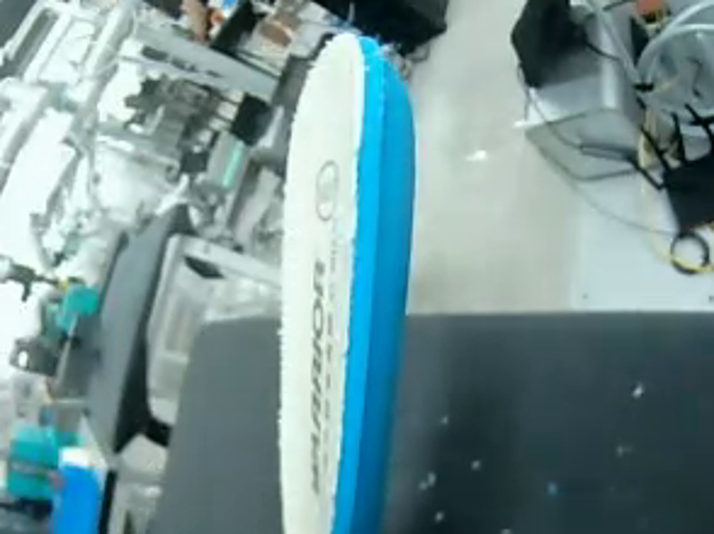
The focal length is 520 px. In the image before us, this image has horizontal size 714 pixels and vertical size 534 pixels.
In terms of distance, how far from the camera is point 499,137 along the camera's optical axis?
4.930 ft

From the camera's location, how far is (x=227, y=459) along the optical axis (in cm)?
53.1

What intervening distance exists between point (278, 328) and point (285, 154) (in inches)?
75.61

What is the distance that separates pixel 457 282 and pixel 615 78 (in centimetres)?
74.9

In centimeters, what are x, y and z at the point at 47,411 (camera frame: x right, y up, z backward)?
(-294.9, -124.3, -409.7)

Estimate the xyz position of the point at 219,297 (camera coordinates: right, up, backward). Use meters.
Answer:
(-0.409, -0.084, -1.501)

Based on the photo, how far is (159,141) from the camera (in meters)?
3.674

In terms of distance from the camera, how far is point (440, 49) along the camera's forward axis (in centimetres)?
196.7

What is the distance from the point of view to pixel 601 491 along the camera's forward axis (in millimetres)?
203

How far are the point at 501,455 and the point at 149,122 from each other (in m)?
3.916

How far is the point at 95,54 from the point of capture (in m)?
1.504

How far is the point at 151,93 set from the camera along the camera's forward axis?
353.5 centimetres

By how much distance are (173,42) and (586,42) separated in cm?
162.3

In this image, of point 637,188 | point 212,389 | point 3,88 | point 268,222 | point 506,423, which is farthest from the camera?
point 268,222

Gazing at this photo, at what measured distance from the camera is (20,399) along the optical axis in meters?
3.950

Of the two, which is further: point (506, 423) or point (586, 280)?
point (586, 280)

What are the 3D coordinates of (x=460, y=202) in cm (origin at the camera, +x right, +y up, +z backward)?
(31.0, 20.1, -153.7)

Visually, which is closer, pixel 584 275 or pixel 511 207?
pixel 584 275

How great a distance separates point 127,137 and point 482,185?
2924mm

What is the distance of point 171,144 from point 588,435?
3990 millimetres

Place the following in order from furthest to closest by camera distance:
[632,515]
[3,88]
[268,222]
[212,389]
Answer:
[268,222], [3,88], [212,389], [632,515]

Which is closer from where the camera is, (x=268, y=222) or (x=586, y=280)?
(x=586, y=280)

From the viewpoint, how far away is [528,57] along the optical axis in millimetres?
851
